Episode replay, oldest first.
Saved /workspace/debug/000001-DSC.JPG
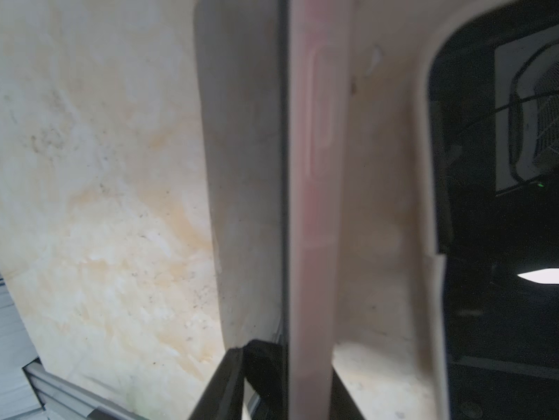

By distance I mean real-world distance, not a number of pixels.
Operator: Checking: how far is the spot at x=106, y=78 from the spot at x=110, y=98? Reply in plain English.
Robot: Best guess: 0.9 cm.
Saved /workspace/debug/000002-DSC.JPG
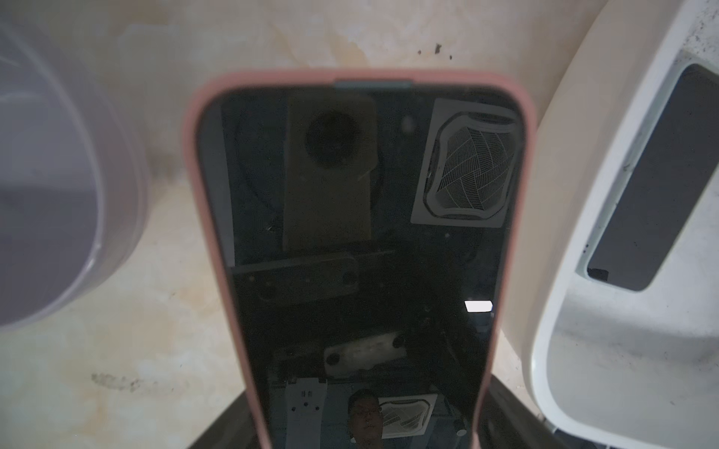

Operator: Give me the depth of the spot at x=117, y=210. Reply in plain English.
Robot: I'd say 9.4 cm.
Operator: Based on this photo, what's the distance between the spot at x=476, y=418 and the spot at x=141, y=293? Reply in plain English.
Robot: It's about 19.1 cm.
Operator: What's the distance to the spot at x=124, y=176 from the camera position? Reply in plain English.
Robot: About 9.6 cm.
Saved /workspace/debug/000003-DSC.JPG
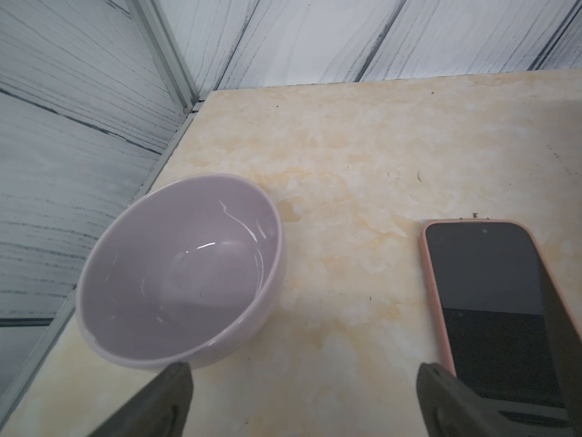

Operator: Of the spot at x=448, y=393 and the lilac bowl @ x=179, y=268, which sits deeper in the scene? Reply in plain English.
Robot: The lilac bowl @ x=179, y=268, it's more distant.
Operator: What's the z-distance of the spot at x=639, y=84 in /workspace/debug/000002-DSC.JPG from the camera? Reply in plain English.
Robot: That's 9.6 cm.
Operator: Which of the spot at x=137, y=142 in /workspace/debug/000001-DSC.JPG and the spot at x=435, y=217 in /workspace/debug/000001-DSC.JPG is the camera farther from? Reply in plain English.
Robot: That's the spot at x=137, y=142 in /workspace/debug/000001-DSC.JPG.
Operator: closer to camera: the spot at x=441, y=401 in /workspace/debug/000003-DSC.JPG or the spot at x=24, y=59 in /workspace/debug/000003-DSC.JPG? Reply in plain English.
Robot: Should be the spot at x=441, y=401 in /workspace/debug/000003-DSC.JPG.
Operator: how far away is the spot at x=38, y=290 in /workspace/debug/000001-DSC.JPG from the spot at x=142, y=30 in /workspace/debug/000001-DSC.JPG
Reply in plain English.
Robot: Estimated: 28.9 cm.
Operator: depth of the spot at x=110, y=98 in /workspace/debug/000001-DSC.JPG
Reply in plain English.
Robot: Somewhere near 12.5 cm.
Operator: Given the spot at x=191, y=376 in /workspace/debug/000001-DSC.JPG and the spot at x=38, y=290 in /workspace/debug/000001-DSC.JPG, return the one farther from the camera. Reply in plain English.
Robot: It's the spot at x=38, y=290 in /workspace/debug/000001-DSC.JPG.
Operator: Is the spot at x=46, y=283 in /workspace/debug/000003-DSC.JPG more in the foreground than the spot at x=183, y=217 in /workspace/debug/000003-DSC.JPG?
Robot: nope
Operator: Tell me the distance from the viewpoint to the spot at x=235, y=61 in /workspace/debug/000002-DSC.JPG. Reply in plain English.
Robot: Its depth is about 13.3 cm.
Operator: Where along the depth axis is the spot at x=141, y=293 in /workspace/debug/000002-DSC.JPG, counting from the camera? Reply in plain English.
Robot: It's about 15.4 cm away.
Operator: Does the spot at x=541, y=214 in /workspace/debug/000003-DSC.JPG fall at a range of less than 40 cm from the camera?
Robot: yep
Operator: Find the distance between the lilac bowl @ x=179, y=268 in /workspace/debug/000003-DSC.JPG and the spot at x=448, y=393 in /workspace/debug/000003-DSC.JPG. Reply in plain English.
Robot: Straight line: 18.0 cm.
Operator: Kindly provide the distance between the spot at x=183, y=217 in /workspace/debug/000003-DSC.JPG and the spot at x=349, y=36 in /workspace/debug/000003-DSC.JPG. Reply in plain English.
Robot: Roughly 30.4 cm in a straight line.
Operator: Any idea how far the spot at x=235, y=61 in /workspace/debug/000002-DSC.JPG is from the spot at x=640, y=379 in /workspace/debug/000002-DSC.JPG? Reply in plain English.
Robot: ~38.9 cm
